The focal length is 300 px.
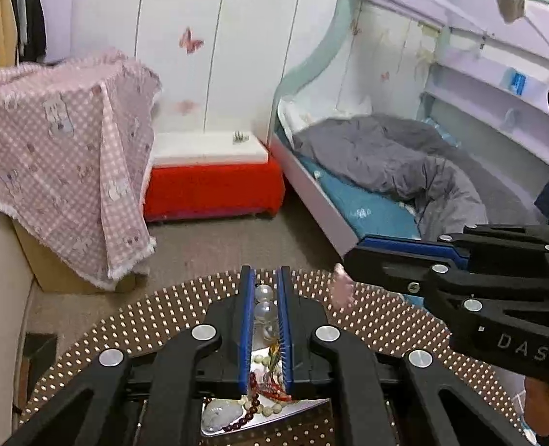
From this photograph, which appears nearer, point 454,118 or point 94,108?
point 94,108

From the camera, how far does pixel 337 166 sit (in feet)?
4.18

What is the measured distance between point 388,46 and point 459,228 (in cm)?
137.6

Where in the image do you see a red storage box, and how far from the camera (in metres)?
(210,187), 1.390 metres

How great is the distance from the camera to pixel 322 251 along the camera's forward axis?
151.8 centimetres

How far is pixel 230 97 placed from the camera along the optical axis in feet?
4.91

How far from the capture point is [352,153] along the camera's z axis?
1294 millimetres

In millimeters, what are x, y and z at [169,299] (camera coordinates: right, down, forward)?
(-123, 92, 334)

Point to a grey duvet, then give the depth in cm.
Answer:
[400,163], 116.1 cm

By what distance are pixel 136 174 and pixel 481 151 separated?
1897mm

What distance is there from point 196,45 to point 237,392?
5.092ft

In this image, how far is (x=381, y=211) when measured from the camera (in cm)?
111.5

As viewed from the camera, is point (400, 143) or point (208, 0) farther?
point (400, 143)

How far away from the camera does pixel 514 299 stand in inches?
3.19

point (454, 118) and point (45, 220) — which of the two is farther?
point (454, 118)

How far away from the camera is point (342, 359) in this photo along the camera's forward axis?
7.0 cm

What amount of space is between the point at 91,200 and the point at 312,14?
55.55 inches

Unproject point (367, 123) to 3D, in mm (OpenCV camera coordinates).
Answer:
(491, -515, 1468)

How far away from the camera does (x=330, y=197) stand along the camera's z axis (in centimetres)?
117.5
